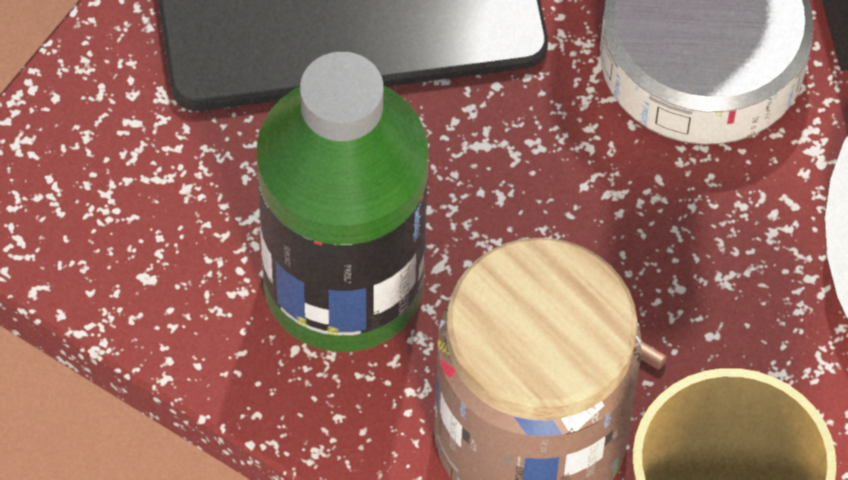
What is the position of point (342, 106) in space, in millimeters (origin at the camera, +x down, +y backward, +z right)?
(-48, -1258, -29)

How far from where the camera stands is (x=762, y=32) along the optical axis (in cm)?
141.1

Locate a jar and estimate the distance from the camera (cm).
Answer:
[536, 366], 126.5 cm

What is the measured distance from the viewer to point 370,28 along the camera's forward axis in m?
1.440

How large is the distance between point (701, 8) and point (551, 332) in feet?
0.667

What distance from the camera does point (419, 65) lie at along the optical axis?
1.432m

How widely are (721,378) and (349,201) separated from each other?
151 mm

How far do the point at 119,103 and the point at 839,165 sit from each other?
0.965 feet

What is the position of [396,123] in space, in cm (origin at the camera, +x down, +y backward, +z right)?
(-4.3, -128.6, -1.0)

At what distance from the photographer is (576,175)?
1.418m

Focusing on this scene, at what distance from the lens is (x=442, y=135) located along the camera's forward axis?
1426mm

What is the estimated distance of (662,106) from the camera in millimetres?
1404

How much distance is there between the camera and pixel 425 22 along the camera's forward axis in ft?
4.732

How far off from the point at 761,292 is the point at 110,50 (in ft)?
0.939

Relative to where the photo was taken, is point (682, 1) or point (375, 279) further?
point (682, 1)

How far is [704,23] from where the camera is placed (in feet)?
4.634

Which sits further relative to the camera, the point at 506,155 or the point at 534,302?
the point at 506,155
